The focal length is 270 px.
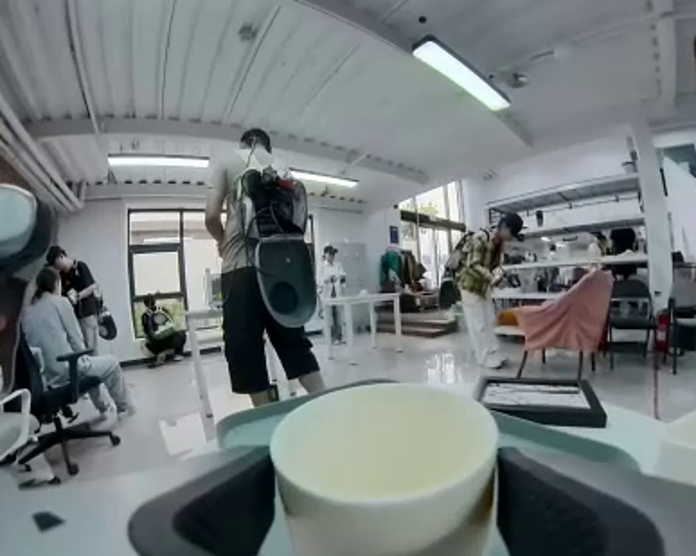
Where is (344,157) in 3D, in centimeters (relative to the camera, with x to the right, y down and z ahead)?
(-6.8, -176.0, 387.2)

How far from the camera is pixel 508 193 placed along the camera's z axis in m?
6.267

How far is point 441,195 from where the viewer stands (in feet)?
21.236

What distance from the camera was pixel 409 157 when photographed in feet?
13.480

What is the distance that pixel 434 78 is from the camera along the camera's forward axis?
237.2 cm

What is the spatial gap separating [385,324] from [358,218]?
2.515 m

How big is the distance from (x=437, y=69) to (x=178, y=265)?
4.768m

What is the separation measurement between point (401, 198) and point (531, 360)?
3914mm

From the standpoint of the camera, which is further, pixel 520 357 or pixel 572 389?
pixel 520 357

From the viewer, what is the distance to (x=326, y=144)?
3709 millimetres

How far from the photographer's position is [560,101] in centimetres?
237.6

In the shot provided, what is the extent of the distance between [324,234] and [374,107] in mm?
3109

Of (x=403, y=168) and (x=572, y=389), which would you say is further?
(x=403, y=168)

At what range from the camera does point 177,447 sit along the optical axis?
1.397 metres

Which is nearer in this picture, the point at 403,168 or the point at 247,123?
the point at 247,123

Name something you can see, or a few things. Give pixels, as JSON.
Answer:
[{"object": "cup", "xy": [383, 504]}]

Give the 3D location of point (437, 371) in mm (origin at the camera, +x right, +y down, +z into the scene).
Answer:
(905, 936, 2526)

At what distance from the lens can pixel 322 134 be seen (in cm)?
341.4
